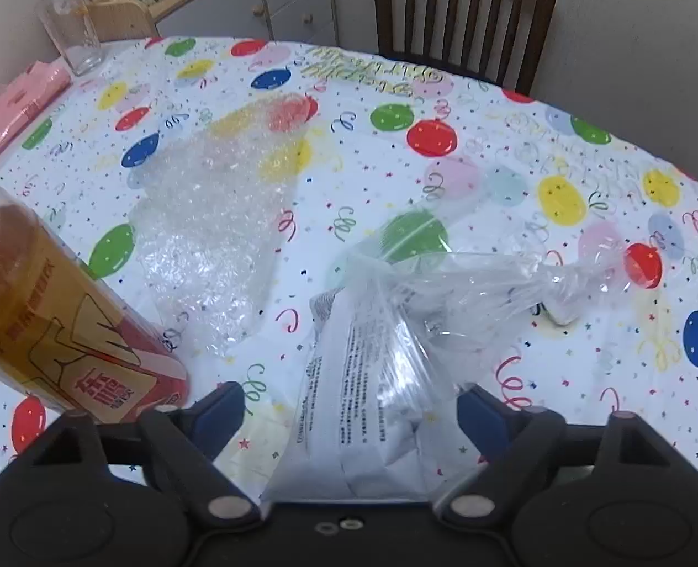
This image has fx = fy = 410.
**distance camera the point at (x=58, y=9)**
Approx. 39.0 cm

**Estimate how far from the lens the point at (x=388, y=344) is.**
Approx. 14.9 cm

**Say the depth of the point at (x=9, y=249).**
Approx. 10.5 cm

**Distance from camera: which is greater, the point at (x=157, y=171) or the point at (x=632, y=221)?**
The point at (x=157, y=171)

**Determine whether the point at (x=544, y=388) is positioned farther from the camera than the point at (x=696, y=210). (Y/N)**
N

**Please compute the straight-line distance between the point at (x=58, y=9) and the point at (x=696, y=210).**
Approx. 82.8 cm

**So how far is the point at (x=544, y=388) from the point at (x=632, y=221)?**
Approx. 16.6 cm

